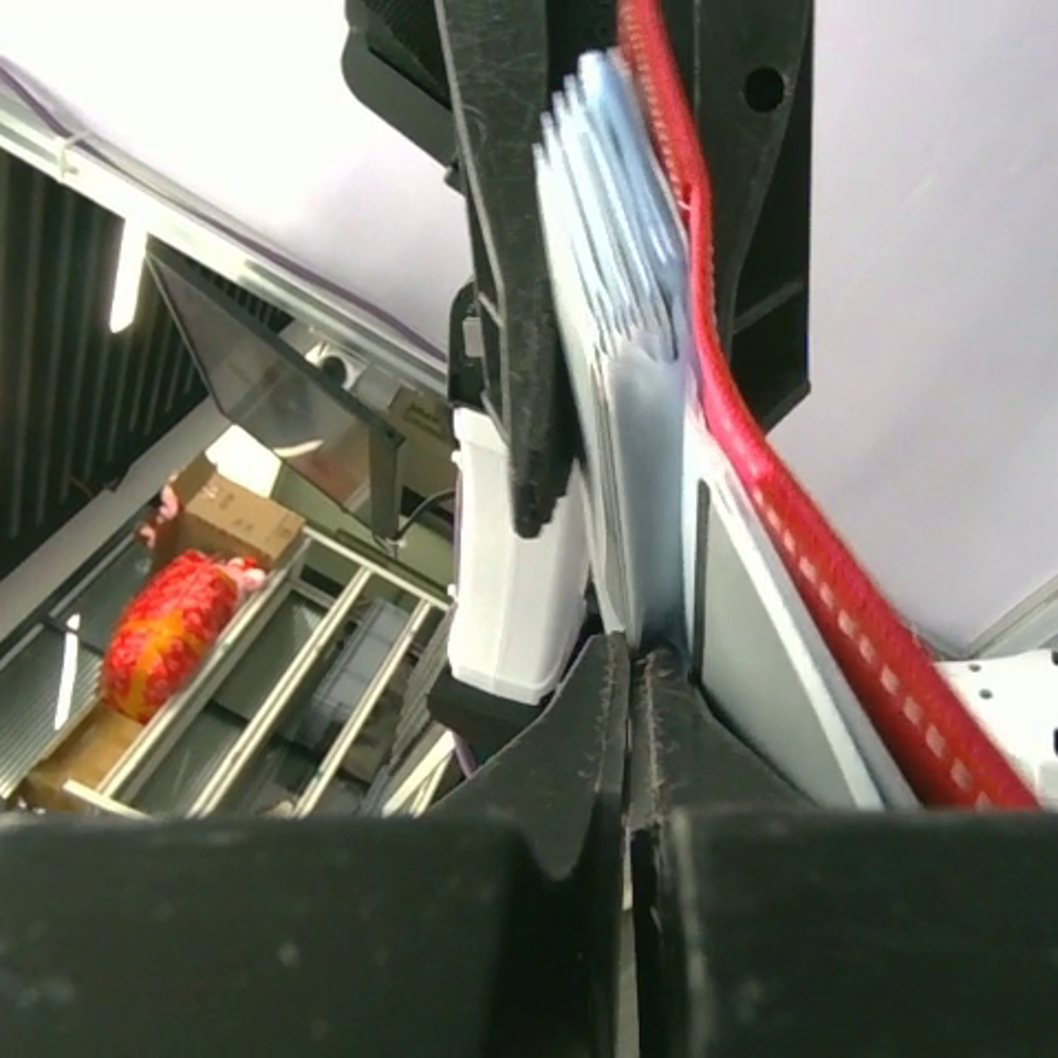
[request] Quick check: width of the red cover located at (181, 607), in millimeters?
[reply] 351 mm.
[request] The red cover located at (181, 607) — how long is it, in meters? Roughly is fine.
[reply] 0.69 m.
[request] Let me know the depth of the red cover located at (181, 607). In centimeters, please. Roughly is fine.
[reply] 379 cm.
